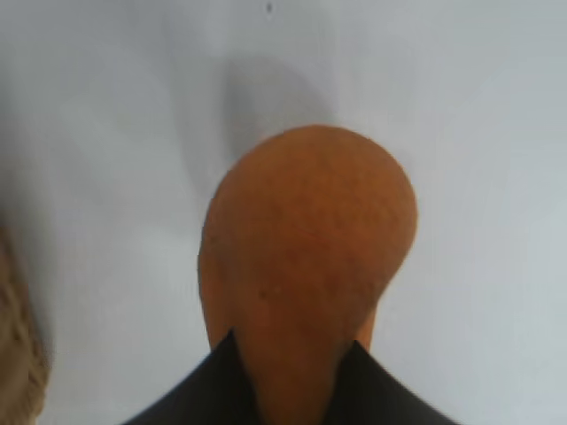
How far is the surface at (447, 304) from where the picture was taken? In meters, please. A rough figure will do. Reply in plain English.
Measured from the camera, the surface at (447, 304) is 0.20 metres away.
How far does the camera sit from the surface at (472, 145)? In meters, please. A rough figure will do. Reply in plain English.
The camera sees the surface at (472, 145) at a depth of 0.19 metres.
What depth would a depth sensor at the camera report for the surface at (42, 67)? In meters, please. A rough figure will do. Reply in plain English.
The surface at (42, 67) is at a depth of 0.20 metres.
Tell me the distance from the viewpoint to the surface at (26, 299). In meters, please. A rough figure will do. Reply in plain English.
By my estimate, the surface at (26, 299) is 0.22 metres from the camera.
Say the depth of the surface at (154, 243). In meters, please. A rough figure will do. Reply in plain English.
The camera sees the surface at (154, 243) at a depth of 0.21 metres.
What's the camera depth reading for the surface at (198, 390)? In meters, please. A rough figure will do. Reply in plain English.
The camera depth at the surface at (198, 390) is 0.07 metres.
